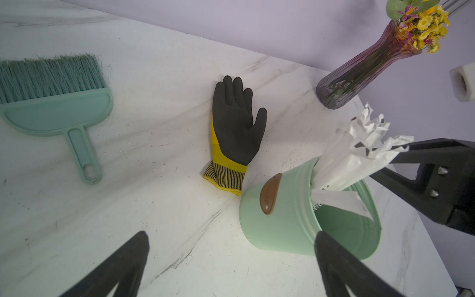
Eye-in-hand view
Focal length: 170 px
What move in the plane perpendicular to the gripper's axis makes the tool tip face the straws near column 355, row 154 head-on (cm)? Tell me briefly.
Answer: Just 8.6 cm to the right and 3.0 cm up.
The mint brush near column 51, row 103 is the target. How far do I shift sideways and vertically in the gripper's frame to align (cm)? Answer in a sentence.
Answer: In the gripper's own frame, pointing the fingers straight at the mint brush near column 51, row 103 calls for a shift of 25.0 cm to the left and 3.4 cm up.
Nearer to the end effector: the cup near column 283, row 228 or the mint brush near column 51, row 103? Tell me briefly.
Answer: closer: the cup
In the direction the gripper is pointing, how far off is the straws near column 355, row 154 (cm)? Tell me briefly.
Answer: About 4.0 cm, forward only.
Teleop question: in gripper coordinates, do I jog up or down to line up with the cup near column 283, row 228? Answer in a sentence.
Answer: In gripper coordinates, the vertical direction toward the cup near column 283, row 228 is down.
